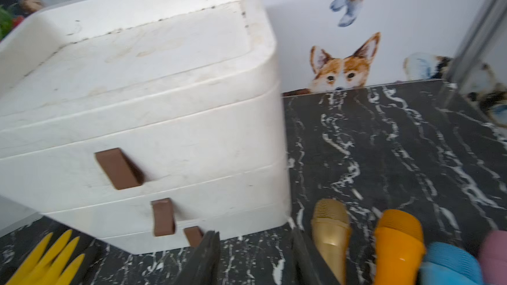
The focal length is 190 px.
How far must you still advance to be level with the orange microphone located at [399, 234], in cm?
9.1 cm
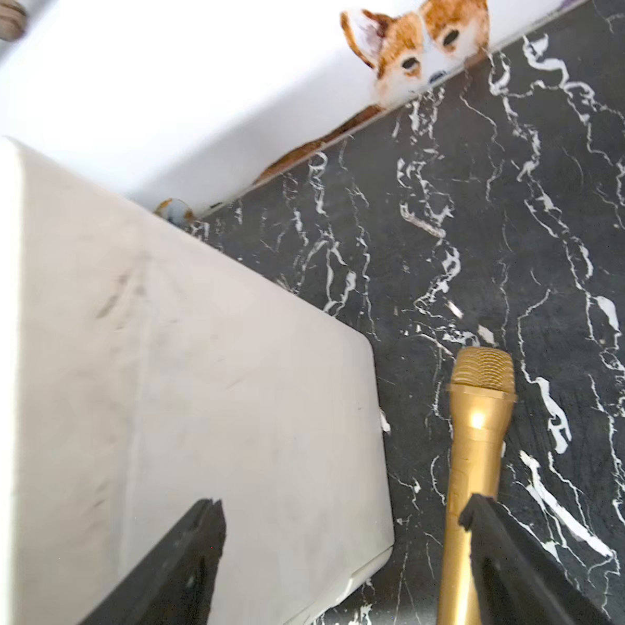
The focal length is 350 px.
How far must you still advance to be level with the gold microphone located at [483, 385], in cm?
14.0 cm
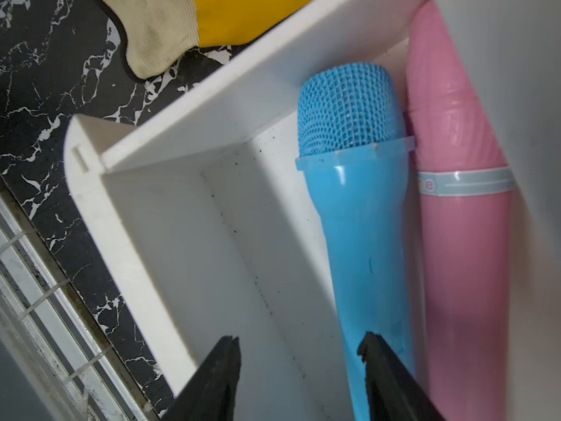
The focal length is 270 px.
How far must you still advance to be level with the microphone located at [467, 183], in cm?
3.7 cm
